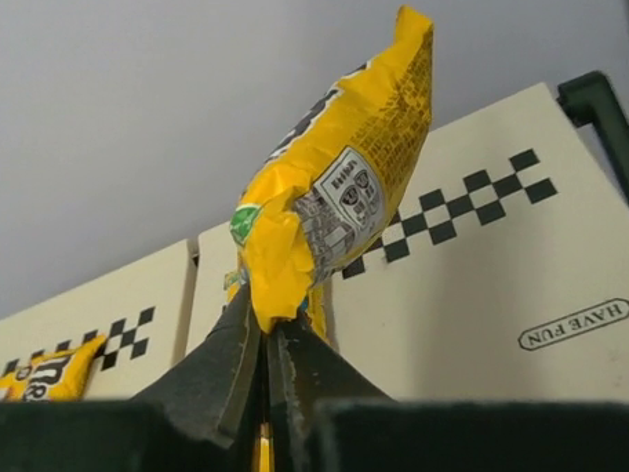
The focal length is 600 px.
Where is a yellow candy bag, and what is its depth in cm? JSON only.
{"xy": [326, 189], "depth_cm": 12.9}
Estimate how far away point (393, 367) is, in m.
0.253
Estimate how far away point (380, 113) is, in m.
0.152
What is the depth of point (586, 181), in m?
0.264
